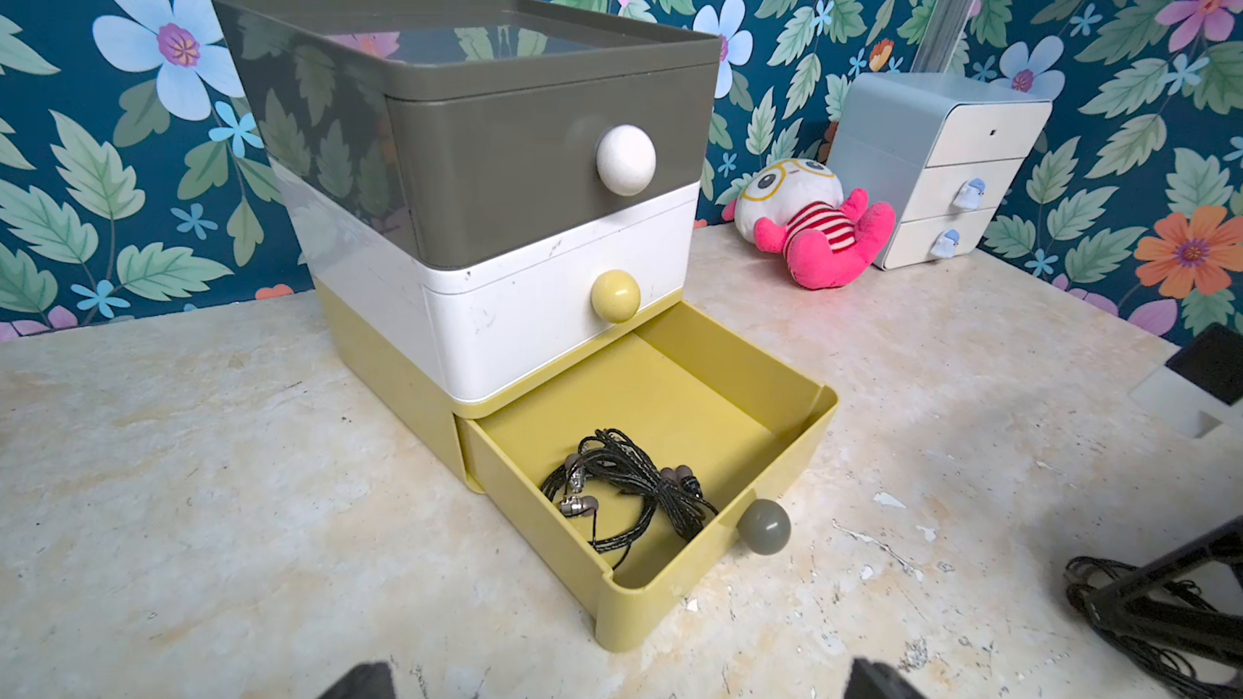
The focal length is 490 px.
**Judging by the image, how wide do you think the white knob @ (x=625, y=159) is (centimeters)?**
2.8 centimeters

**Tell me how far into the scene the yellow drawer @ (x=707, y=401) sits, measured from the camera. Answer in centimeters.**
38.0 centimeters

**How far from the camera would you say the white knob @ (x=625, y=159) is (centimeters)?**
22.5 centimeters

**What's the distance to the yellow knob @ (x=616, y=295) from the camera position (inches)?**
10.8 inches

